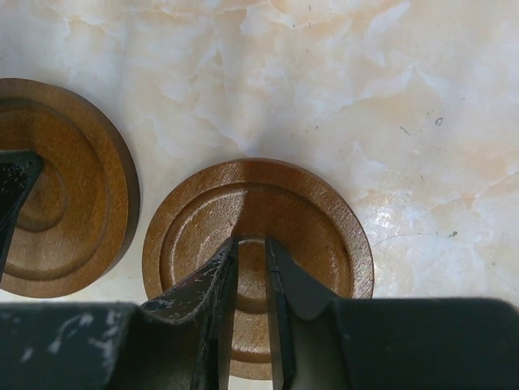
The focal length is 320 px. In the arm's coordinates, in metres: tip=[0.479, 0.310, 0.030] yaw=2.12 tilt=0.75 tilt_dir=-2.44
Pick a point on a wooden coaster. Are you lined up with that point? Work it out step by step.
Wooden coaster: pixel (76, 223)
Going straight down, the gripper lands at: (251, 240)
Gap right in the picture ≈ -0.088 m
Gap up in the picture ≈ 0.006 m
Picture right, in the arm's axes = (cos(yaw), sin(yaw)) = (cos(2.12), sin(2.12)) = (-0.522, 0.853)
Picture up, in the arm's axes = (-sin(yaw), cos(yaw)) = (-0.853, -0.522)
Move = gap right · picture right + gap up · picture up = -0.088 · (-0.522, 0.853) + 0.006 · (-0.853, -0.522) = (0.041, -0.078) m
New position = tip + move = (0.479, 0.310) + (0.041, -0.078) = (0.520, 0.232) m
Length of the move = √(0.041² + (-0.078)²) = 0.088 m
Lined up (within 0.02 m)? 0.088 ≥ 0.02, so no
